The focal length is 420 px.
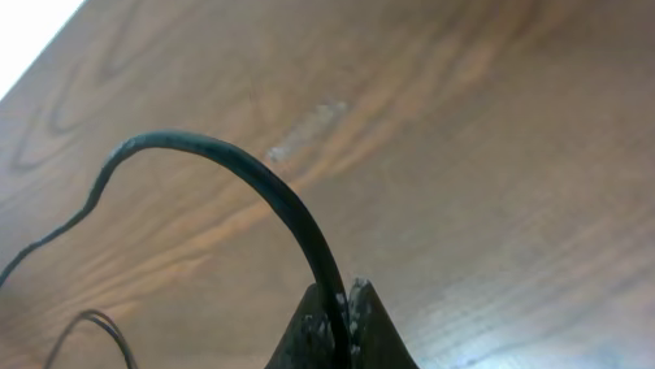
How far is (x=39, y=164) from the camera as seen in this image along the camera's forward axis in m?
0.517

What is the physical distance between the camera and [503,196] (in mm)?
278

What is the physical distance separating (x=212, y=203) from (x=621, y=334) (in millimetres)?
321

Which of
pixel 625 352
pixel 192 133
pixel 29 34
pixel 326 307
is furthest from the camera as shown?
pixel 29 34

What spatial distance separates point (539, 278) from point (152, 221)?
13.74 inches

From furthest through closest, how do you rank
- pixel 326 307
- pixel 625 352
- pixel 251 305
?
pixel 251 305, pixel 625 352, pixel 326 307

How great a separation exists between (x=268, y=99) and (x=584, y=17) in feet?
0.787

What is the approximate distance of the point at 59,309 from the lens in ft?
1.608

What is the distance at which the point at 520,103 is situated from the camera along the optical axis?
10.80 inches

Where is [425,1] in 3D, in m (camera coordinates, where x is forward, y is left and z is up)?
(0.304, -0.072, 0.134)

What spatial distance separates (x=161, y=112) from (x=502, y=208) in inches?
12.98

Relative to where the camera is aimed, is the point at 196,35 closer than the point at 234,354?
No

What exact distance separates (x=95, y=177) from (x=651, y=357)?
0.509 m

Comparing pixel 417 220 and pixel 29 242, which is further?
pixel 29 242

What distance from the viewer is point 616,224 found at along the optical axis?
250 mm

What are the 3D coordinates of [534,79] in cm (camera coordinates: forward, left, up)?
(27.1, -13.5, 6.8)

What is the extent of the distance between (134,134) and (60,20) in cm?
20.0

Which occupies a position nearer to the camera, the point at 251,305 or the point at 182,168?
the point at 251,305

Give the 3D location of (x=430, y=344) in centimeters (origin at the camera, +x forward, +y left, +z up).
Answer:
(29.8, -7.2, -11.2)

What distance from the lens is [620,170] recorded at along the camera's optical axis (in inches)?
9.80

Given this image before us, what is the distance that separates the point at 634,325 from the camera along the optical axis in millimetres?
245

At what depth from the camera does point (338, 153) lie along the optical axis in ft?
1.094

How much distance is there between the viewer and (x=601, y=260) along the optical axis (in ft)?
0.831
